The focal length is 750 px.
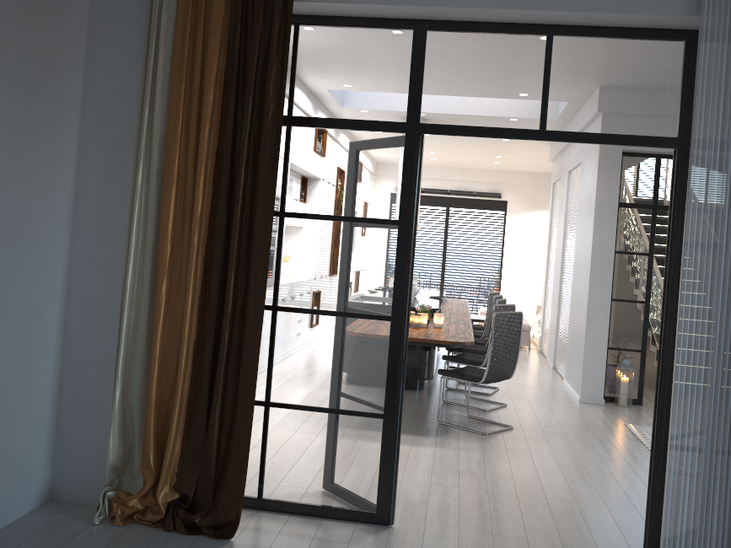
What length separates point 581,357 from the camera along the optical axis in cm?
808

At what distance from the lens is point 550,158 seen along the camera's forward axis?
11.9 m

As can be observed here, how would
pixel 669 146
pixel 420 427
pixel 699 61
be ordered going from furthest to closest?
pixel 420 427 > pixel 669 146 > pixel 699 61

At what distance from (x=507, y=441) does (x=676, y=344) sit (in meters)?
2.71

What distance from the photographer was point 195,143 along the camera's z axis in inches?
150

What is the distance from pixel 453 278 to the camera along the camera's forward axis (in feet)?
54.5

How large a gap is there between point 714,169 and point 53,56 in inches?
128

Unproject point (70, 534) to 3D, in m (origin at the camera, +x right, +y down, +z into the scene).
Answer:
(-1.40, 1.24, 3.60)

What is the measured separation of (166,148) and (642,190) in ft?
19.1

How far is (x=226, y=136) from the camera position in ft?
12.3

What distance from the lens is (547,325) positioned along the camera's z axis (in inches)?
451

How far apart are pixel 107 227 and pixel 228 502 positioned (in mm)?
1557

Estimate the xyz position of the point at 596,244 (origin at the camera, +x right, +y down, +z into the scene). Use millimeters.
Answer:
(2446, -309, 7906)

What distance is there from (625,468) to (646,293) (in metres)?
2.99

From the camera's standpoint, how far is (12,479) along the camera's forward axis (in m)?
3.66

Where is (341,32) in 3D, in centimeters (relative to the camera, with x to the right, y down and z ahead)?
(-13, -131, 400)

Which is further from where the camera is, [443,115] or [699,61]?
[443,115]

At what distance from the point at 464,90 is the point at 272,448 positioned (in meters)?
2.19

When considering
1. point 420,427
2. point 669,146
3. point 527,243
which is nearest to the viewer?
point 669,146

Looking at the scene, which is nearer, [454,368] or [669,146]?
[669,146]

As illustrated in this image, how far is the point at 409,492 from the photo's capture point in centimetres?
460

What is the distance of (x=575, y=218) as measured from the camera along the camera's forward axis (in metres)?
9.39
